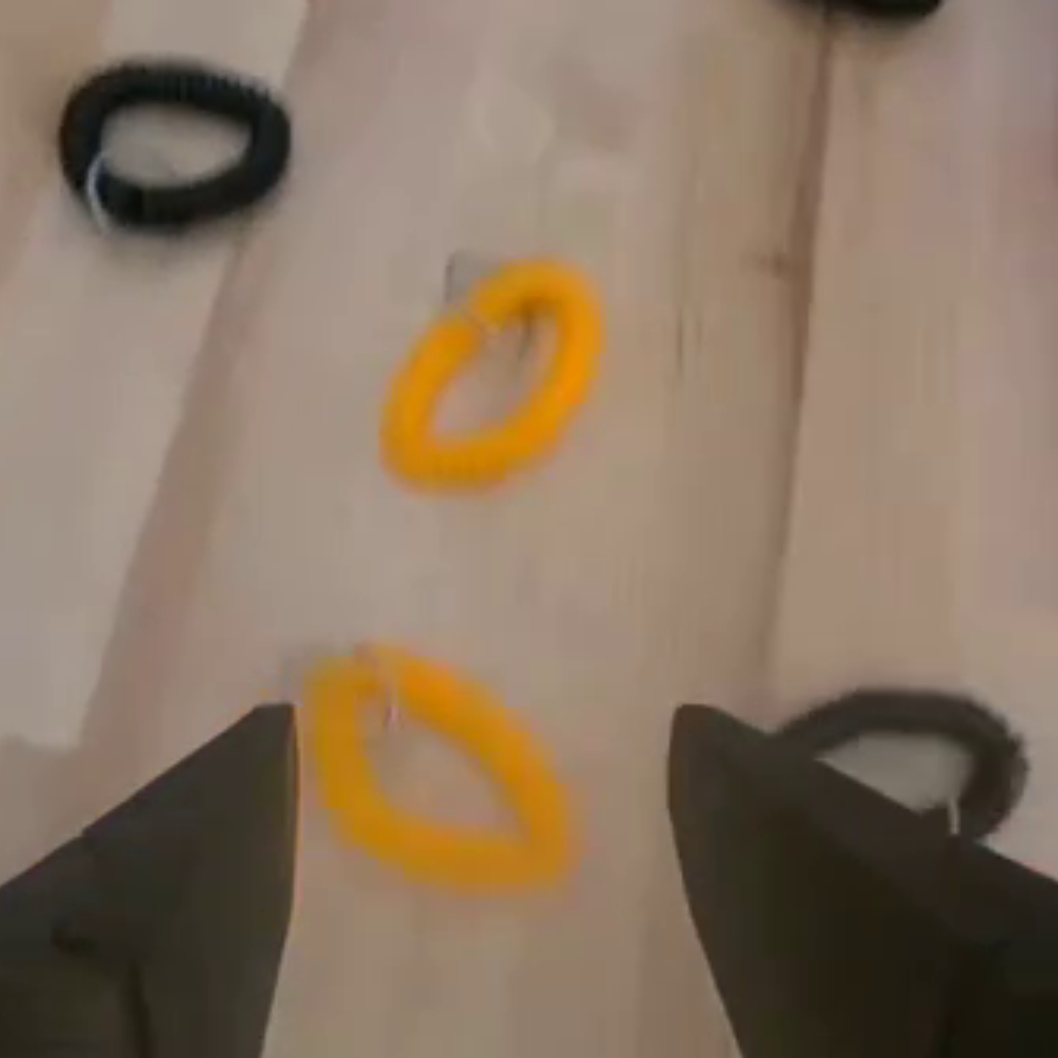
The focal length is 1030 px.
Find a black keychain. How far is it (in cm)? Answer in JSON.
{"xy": [175, 83], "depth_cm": 24.2}
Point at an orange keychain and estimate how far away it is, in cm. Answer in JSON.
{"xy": [541, 288], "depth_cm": 24.1}
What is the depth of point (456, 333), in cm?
23.6
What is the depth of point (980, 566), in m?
0.237
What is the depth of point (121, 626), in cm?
21.0
